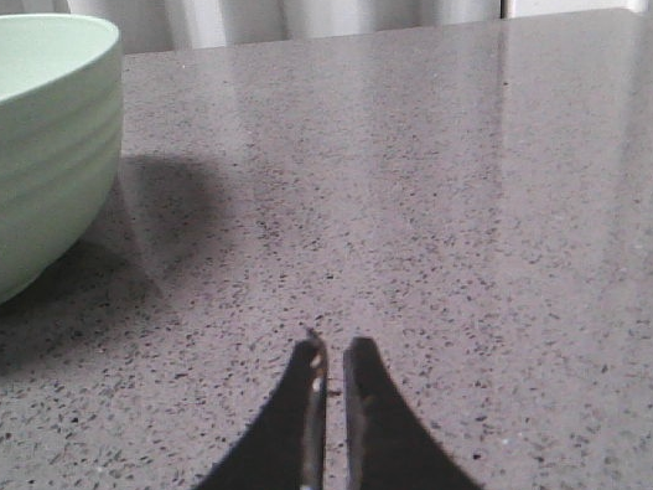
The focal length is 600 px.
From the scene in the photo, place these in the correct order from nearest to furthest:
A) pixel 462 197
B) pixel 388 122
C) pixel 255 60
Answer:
1. pixel 462 197
2. pixel 388 122
3. pixel 255 60

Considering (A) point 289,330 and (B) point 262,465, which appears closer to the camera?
(B) point 262,465

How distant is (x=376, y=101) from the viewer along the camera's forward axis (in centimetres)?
44.3

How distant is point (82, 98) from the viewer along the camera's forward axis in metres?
0.21

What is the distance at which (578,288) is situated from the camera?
0.780 ft

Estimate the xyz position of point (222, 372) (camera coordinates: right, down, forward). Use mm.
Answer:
(-37, 45, 217)

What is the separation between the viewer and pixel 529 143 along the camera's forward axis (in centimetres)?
35.5

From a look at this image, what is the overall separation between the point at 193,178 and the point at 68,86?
15.2 cm

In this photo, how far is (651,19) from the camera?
1.827ft

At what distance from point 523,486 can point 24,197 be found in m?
0.18

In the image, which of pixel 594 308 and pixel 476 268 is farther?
pixel 476 268

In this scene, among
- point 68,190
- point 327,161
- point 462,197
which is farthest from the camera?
point 327,161

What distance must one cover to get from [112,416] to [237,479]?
148 millimetres

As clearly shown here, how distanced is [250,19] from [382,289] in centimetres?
47.2

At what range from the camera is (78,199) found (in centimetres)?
23.4

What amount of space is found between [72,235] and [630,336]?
21.4 cm

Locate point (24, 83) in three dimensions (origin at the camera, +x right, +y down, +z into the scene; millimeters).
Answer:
(-162, -86, 325)

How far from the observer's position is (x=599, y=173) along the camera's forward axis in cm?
31.6

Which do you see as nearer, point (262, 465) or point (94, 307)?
point (262, 465)

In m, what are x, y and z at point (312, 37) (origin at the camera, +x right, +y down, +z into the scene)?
(-0.015, -0.224, 0.648)

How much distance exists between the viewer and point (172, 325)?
0.24 meters

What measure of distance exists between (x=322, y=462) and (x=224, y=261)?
200 mm

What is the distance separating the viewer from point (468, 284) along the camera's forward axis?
0.24 meters
